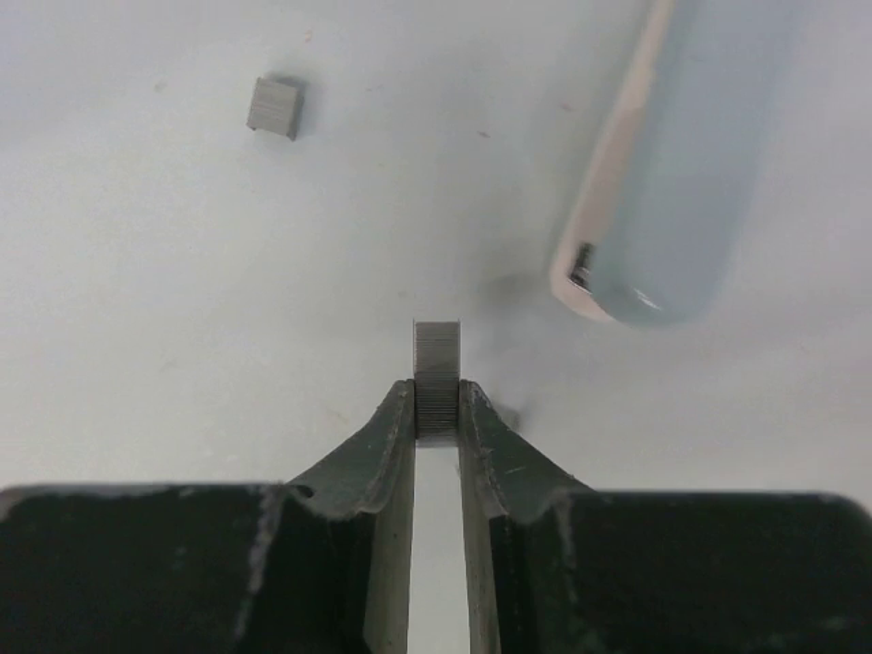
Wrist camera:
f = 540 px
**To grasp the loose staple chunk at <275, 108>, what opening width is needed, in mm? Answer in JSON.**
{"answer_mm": 14}

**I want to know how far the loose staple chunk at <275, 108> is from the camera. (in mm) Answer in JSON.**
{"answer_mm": 161}

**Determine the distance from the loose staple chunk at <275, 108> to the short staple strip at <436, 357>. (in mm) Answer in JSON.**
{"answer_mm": 90}

